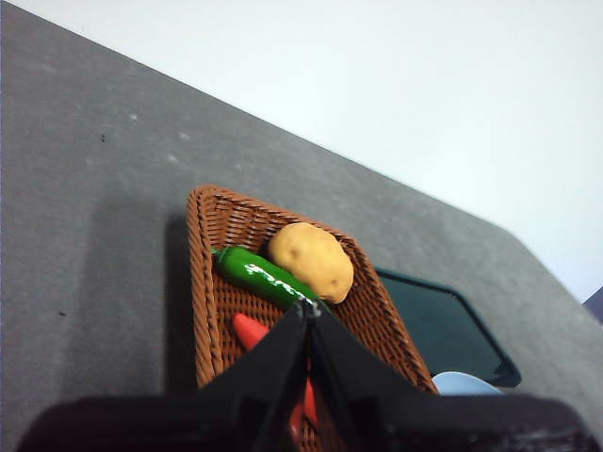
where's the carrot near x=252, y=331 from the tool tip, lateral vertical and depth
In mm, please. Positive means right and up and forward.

[-42, -112, +154]

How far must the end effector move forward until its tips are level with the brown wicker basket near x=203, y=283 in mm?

142

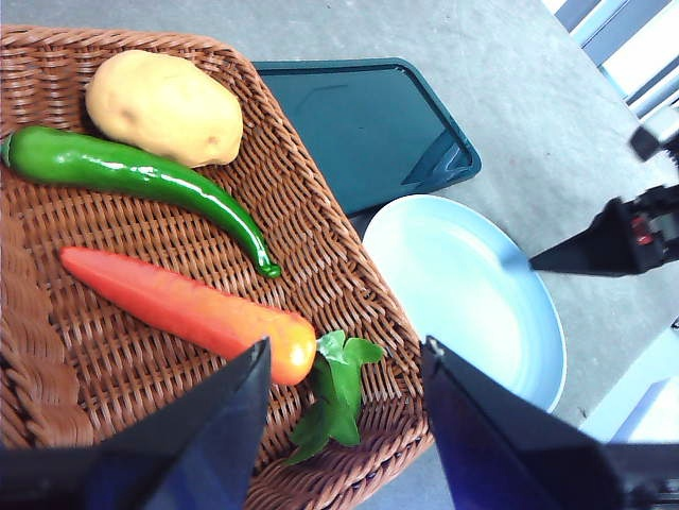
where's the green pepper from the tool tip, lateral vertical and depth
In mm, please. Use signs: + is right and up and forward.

[-120, +17, +162]

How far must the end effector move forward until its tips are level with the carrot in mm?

105

